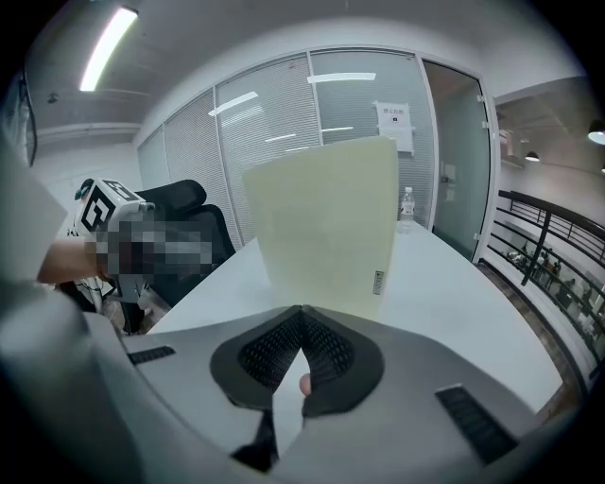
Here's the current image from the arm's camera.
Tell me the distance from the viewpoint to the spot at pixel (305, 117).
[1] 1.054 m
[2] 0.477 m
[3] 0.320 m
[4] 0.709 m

[1]

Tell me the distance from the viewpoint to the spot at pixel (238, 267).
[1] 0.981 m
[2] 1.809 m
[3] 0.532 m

[3]

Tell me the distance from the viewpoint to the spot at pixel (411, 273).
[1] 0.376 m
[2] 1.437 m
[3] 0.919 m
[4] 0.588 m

[1]

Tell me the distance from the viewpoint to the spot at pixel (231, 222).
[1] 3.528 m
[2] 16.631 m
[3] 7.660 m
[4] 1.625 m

[4]

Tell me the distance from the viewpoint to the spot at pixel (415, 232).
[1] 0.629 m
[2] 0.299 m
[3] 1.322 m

[1]

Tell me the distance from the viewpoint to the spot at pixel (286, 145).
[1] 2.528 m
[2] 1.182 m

[2]

